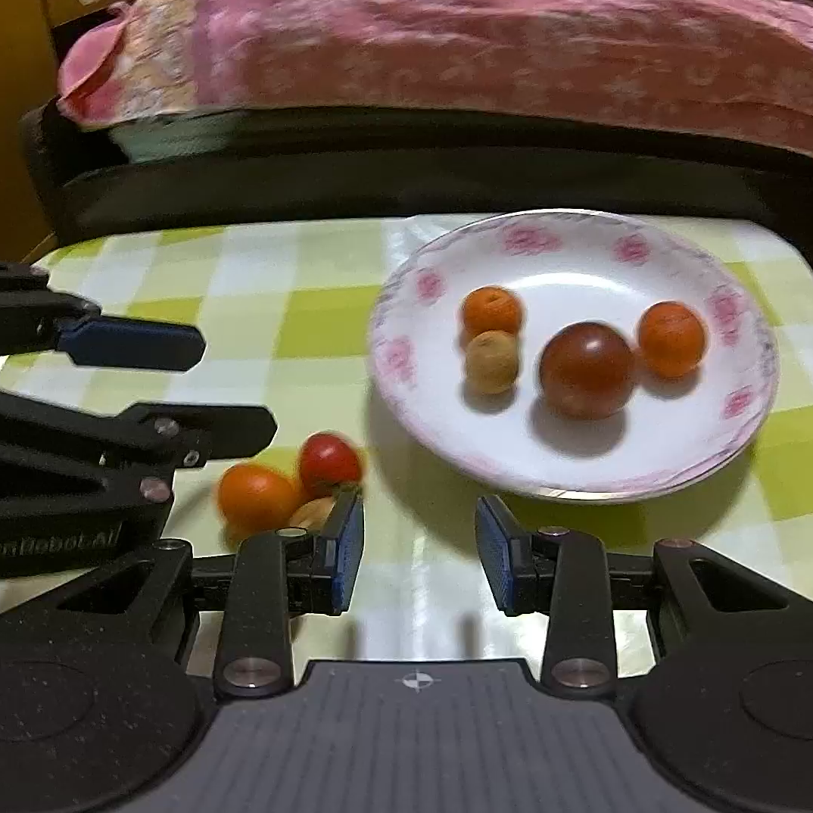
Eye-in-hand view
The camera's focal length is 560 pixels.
Between the orange at [671, 338] and the white floral plate, the more distant from the lens is the white floral plate.
Width-wise, the dark red round fruit at [587, 362] comes in at 0.04 m.
Width-wise, the small tan round fruit at [490, 359] comes in at 0.02 m.
